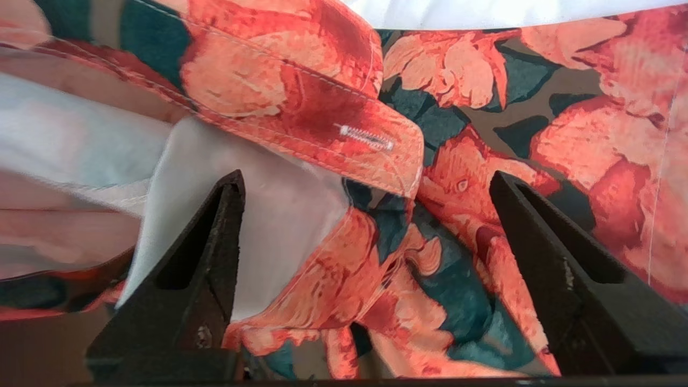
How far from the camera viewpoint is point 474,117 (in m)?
0.195

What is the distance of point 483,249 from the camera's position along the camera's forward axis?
166mm

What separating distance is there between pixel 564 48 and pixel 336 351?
0.717ft

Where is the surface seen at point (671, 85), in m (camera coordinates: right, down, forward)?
(0.133, -0.044, 0.141)

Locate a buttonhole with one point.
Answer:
(366, 138)

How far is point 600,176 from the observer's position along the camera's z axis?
15.9 centimetres

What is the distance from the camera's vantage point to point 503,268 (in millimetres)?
160

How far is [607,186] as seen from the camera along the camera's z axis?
0.157 m

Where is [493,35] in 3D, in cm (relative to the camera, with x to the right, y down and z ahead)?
(7.9, -8.6, 18.7)

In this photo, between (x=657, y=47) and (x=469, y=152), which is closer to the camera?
(x=657, y=47)

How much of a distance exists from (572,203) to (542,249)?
0.329 feet

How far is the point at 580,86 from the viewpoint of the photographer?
0.540 feet

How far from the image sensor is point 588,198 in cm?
16.2

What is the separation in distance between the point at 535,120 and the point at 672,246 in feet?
0.259

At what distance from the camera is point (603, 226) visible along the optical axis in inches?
6.26

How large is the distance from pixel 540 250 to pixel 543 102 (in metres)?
0.118

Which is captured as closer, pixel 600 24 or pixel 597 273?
pixel 597 273
